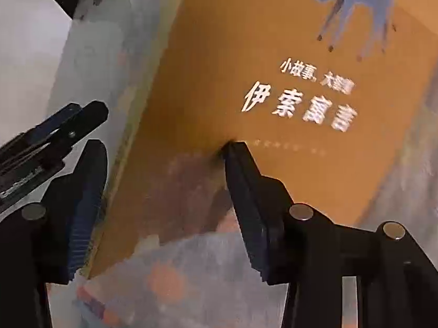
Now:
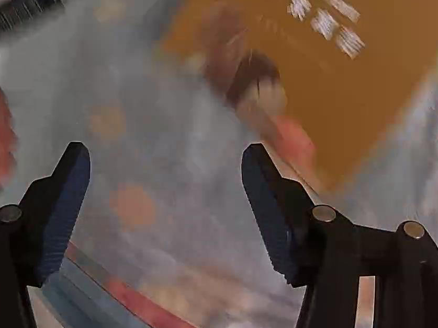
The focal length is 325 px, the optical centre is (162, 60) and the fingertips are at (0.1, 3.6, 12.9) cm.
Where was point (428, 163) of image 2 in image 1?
[428, 228]
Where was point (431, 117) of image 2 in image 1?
[430, 184]
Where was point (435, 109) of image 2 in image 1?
[434, 176]
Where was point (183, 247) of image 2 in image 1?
[211, 317]
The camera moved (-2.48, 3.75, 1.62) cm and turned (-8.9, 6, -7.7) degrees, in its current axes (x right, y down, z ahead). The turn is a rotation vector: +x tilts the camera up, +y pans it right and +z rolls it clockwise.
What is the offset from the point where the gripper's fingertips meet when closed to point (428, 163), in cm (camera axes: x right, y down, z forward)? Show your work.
Match in image 1: (428, 228)
Lens distortion: significant, but it mostly cancels in the depth
With the camera's turn undone = (428, 228) rotated by (8.9, -6, 7.7) degrees = (343, 186)
Disparity in x = 343 − 428 = -85 px
Pixels from centre = 343 − 162 = 181 px
Depth = (focal length × move right − pixels from centre × move ahead) / disparity = (325 × (-2.48) − 181 × 1.62) / (-85) = (-806 − 293.22) / (-85) = -1099.22 / (-85) = 12.9 cm
Right of the camera ≈ 14.9 cm
Down from the camera ≈ 5.7 cm
Offset = (right, down, depth) − fingertips = (14.9, 5.7, 12.9) − (0.1, 3.6, 12.9) = (14.8, 2.1, 0.0) cm
If I closed now, would that point be between the fingertips? no
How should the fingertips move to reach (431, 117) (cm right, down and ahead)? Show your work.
Match in image 1: (430, 184)
Lens distortion: significant, but it mostly cancels in the depth
With the camera's turn undone = (430, 184) rotated by (8.9, -6, 7.7) degrees = (353, 151)
Disparity in x = 353 − 431 = -78 px
Pixels from centre = 353 − 162 = 191 px
Depth = (focal length × move right − pixels from centre × move ahead) / disparity = (325 × (-2.48) − 191 × 1.62) / (-78) = (-806 − 309.42) / (-78) = -1115.42 / (-78) = 14.3 cm
Right of the camera ≈ 16.2 cm
Down from the camera ≈ 3.5 cm
Offset = (right, down, depth) − fingertips = (16.2, 3.5, 14.3) − (0.1, 3.6, 12.9) = (16.1, -0.1, 1.4) cm
If I closed now, would that point be between the fingertips? no
